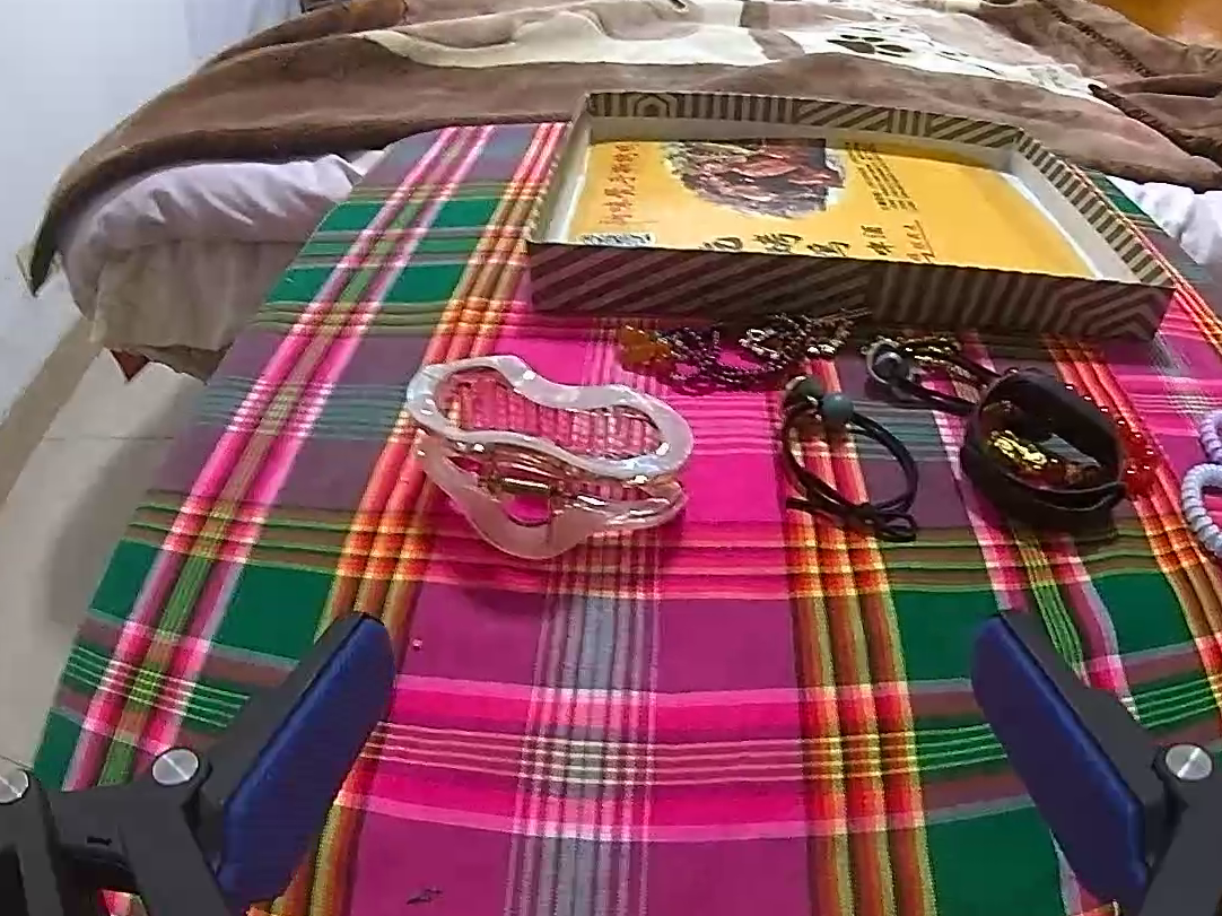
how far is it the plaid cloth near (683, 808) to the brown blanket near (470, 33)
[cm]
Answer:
Roughly 86.5 cm
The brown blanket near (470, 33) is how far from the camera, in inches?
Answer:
Roughly 29.3 in
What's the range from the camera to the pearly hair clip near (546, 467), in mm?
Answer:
Roughly 193 mm
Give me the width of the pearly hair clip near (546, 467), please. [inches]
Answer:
Roughly 2.2 in
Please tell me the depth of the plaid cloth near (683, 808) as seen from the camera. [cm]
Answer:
Roughly 15.2 cm
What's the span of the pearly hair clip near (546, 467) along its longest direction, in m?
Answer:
Roughly 0.085 m
